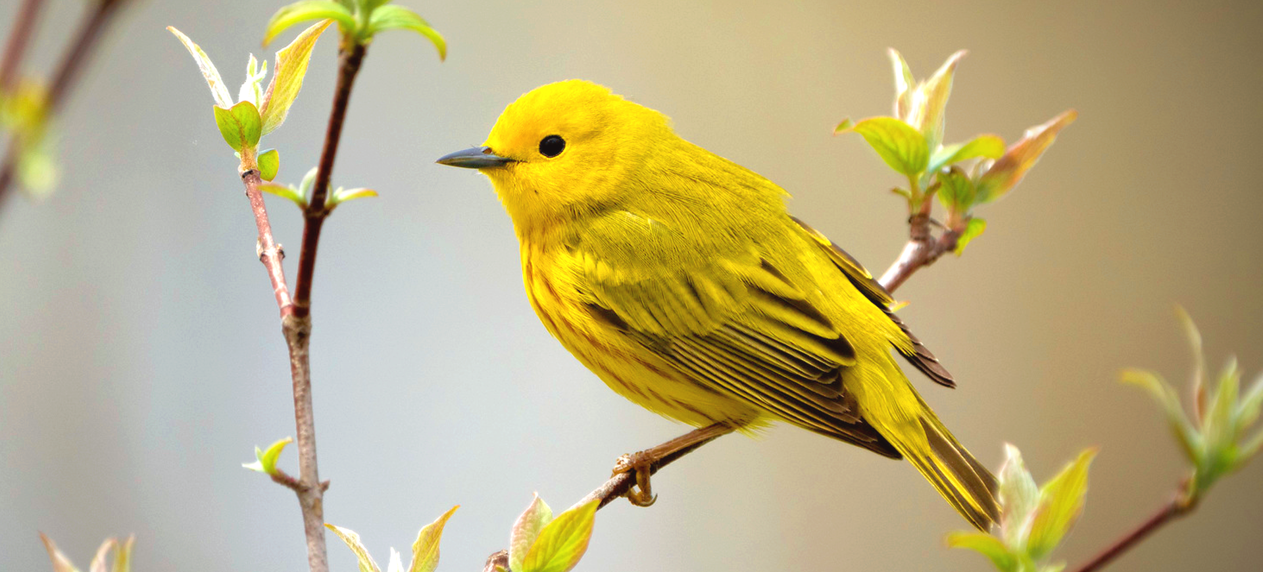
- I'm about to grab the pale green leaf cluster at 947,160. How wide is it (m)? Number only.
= 0.034
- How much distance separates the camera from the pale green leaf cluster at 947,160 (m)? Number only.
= 0.241
